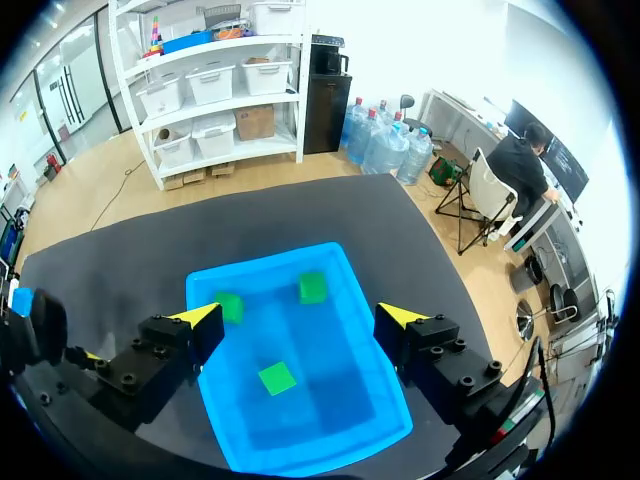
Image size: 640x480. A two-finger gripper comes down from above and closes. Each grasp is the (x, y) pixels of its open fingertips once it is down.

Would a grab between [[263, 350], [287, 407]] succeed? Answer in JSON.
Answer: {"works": true}

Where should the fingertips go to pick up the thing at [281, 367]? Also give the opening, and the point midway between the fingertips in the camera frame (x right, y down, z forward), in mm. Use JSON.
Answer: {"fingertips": [[257, 387], [298, 367]], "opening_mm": 53, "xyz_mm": [-33, 163, 196]}

